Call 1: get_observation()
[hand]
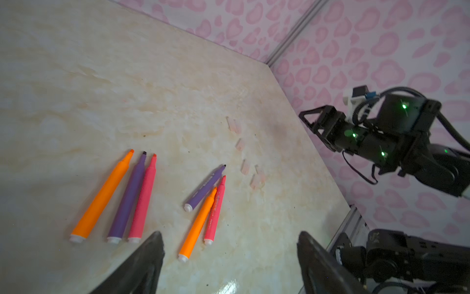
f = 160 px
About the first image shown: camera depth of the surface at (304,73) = 76.9 centimetres.
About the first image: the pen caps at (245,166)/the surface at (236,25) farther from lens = The surface at (236,25).
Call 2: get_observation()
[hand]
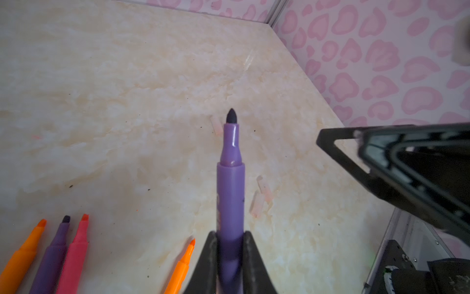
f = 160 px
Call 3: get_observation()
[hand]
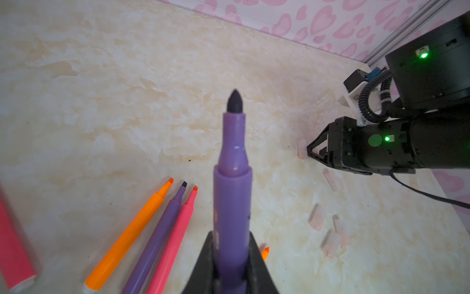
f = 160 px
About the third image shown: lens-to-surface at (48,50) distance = 24.0 centimetres.
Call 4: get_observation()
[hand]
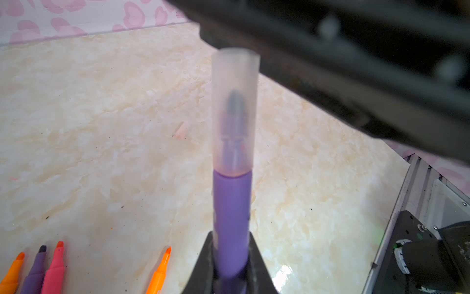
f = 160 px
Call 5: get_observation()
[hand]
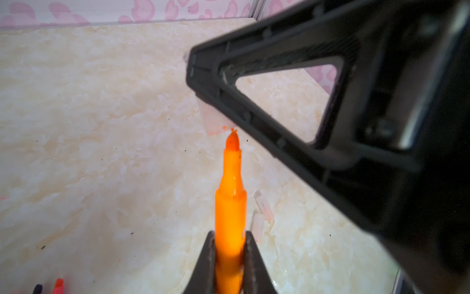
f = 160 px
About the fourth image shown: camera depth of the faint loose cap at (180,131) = 31.8 centimetres.
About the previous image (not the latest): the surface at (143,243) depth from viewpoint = 21.9 centimetres.
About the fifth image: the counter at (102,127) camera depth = 25.3 centimetres.
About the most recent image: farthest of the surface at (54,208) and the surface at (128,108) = The surface at (128,108).
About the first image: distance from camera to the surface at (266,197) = 39.5 centimetres.
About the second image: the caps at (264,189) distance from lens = 29.9 centimetres.
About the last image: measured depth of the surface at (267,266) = 23.4 centimetres.
